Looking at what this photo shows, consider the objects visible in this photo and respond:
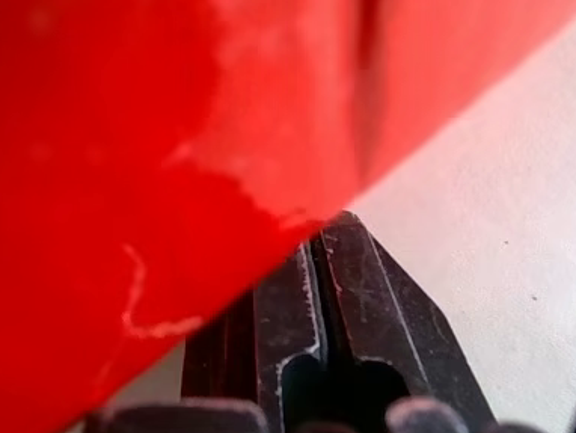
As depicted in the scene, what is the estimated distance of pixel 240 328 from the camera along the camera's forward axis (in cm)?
6.5

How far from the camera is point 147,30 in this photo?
92 mm

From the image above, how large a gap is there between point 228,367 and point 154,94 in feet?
0.158

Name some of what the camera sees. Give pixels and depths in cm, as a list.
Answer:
- red cardboard [79, 55]: 8.8 cm

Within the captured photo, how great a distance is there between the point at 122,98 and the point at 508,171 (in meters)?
0.073

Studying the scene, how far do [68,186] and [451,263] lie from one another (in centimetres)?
6.7

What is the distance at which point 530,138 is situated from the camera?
0.118 metres

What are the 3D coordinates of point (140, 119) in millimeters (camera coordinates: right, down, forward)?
(-23, -15, 90)

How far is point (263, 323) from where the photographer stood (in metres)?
0.064

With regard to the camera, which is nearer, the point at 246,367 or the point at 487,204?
the point at 246,367

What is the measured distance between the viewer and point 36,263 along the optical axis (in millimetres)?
84

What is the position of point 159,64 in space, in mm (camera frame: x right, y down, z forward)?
(-21, -24, 92)

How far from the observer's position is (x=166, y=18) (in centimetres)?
9.4

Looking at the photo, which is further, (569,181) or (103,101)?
(569,181)

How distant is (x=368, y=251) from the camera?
0.260 ft

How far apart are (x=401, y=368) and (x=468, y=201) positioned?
5.7cm

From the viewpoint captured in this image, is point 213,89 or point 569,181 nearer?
point 213,89

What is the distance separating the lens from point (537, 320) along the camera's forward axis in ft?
0.355
